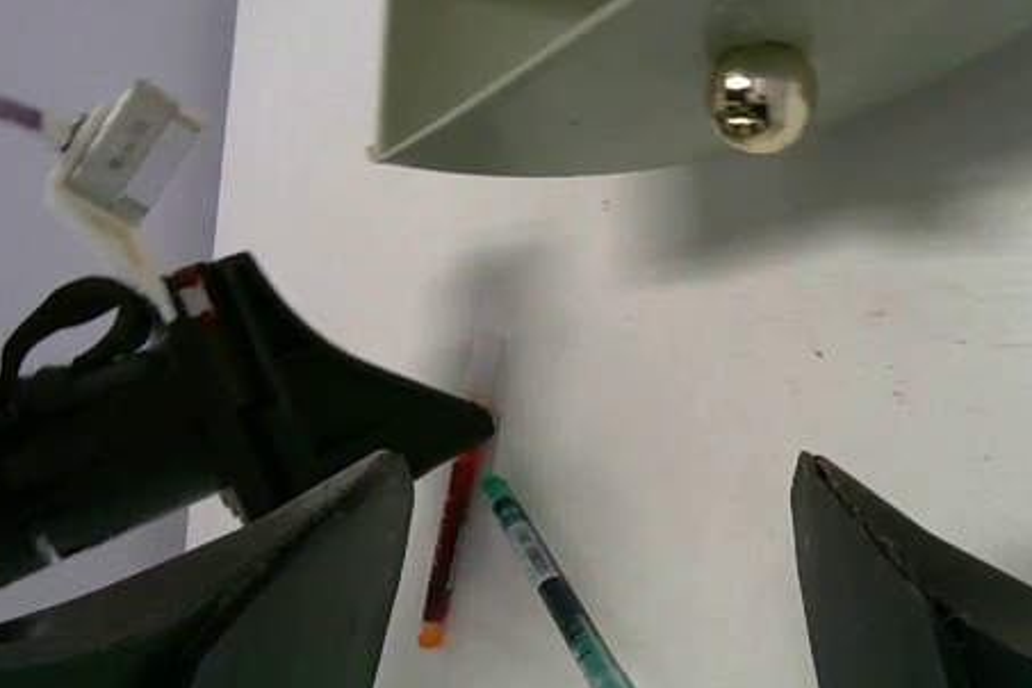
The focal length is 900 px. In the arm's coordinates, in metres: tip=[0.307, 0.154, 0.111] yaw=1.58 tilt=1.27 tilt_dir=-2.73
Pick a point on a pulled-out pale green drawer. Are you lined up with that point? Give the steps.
Pulled-out pale green drawer: pixel (661, 21)
Going straight down, the gripper lands at: (935, 499)
Error right in the picture ≈ 0.004 m
Error up in the picture ≈ 0.086 m
Picture right, in the arm's axes = (cos(yaw), sin(yaw)) = (cos(1.58), sin(1.58)) = (-0.009, 1.000)
Picture up, in the arm's axes = (-sin(yaw), cos(yaw)) = (-1.000, -0.009)
Move = error right × picture right + error up × picture up = 0.004 × (-0.009, 1.000) + 0.086 × (-1.000, -0.009) = (-0.086, 0.003) m
Target = tip + move = (0.307, 0.154) + (-0.086, 0.003) = (0.221, 0.157) m
Length of the move = √((-0.086)² + 0.003²) = 0.086 m
Lined up (within 0.02 m)? 0.086 ≥ 0.02, so no
